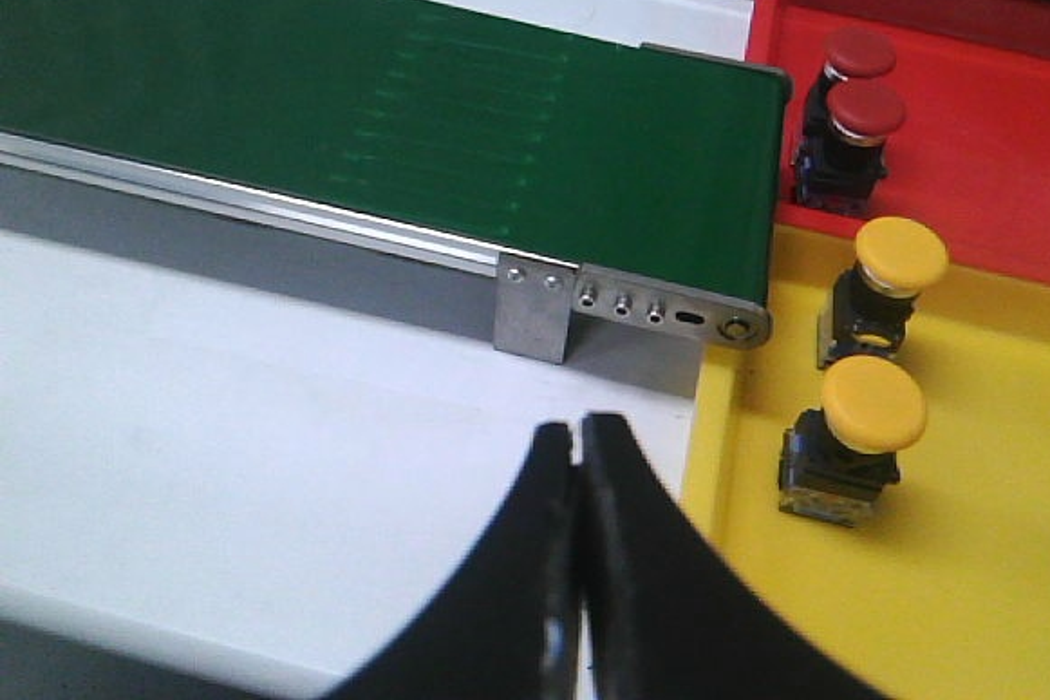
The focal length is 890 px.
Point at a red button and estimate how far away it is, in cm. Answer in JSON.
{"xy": [861, 53], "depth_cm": 45.5}
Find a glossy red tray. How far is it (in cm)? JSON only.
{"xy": [1021, 156], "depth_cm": 52.9}
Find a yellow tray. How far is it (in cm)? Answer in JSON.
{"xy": [998, 577], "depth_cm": 36.0}
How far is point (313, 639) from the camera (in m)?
0.325
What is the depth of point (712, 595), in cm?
7.3
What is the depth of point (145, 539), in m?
0.342
